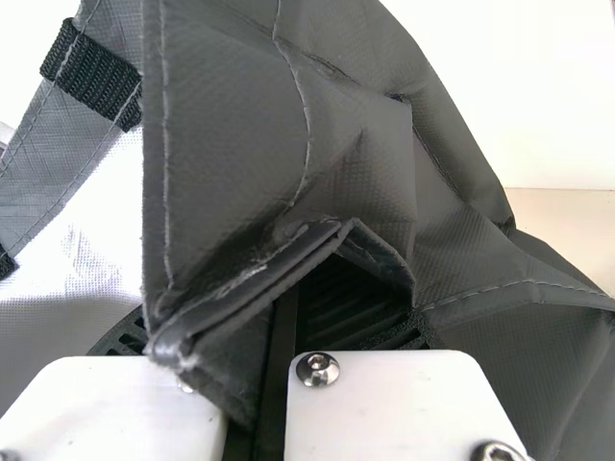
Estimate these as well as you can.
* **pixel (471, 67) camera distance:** 11.7 inches.
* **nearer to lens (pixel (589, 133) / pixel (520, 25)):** Pixel (520, 25).
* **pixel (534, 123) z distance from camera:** 12.6 inches.
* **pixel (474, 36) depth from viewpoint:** 10.7 inches.
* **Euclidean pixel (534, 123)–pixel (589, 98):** 1.9 inches.
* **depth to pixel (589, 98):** 10.8 inches.
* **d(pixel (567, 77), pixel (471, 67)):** 2.6 inches.
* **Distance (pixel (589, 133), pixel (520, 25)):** 4.6 inches.
